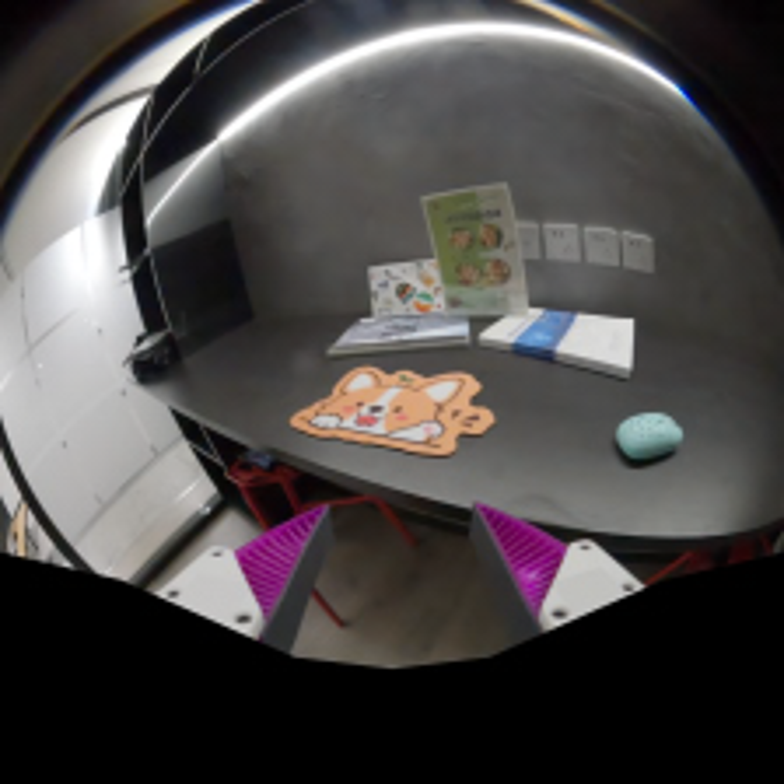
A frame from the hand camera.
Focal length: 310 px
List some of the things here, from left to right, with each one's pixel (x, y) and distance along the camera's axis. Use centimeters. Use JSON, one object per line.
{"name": "red metal stool", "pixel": [246, 477], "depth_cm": 74.3}
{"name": "white patterned card", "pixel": [400, 288], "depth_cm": 80.3}
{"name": "orange corgi mat", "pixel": [404, 411], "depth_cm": 42.2}
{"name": "magazine", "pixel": [418, 330], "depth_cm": 67.6}
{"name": "green menu sign", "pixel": [474, 236], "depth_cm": 61.2}
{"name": "white wall socket", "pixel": [526, 232], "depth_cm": 60.6}
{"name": "white wall socket", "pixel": [561, 239], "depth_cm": 57.1}
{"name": "white wall socket", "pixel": [600, 243], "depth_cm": 52.2}
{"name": "white and blue book", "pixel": [603, 344], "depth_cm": 45.7}

